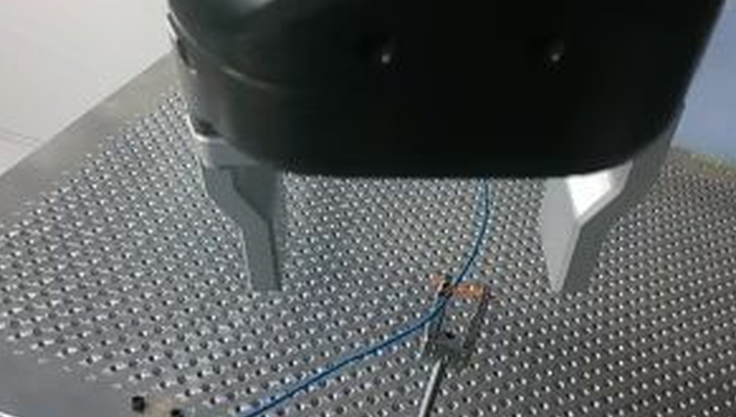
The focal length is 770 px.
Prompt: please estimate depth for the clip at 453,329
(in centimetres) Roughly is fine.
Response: 48

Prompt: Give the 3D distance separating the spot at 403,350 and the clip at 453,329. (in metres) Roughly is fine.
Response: 0.16

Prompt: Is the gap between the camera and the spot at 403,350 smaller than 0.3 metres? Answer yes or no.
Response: No

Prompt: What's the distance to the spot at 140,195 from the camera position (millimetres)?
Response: 756

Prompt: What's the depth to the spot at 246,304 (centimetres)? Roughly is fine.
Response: 65

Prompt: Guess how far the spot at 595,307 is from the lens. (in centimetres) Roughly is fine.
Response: 73

